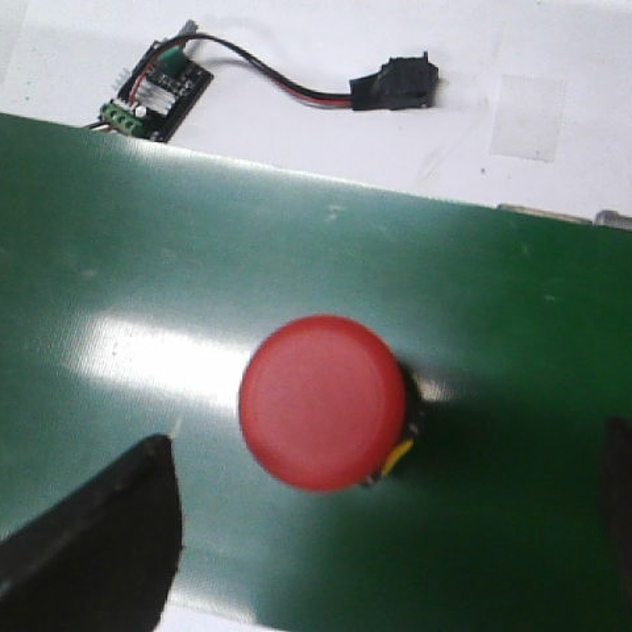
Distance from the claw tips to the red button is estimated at one inch.
